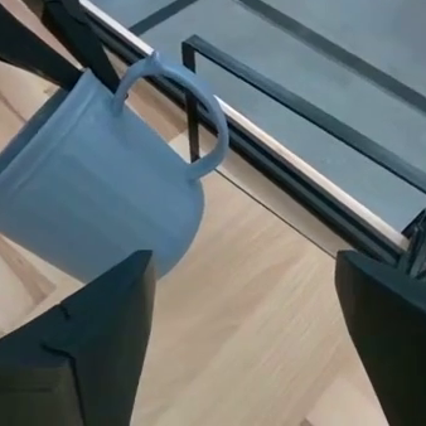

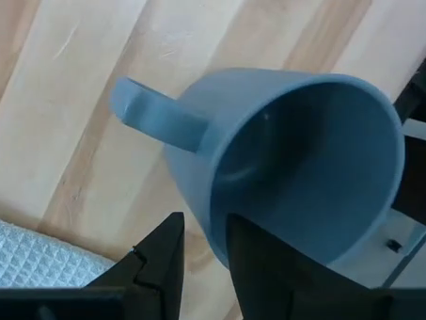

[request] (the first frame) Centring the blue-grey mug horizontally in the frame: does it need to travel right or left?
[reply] Right.
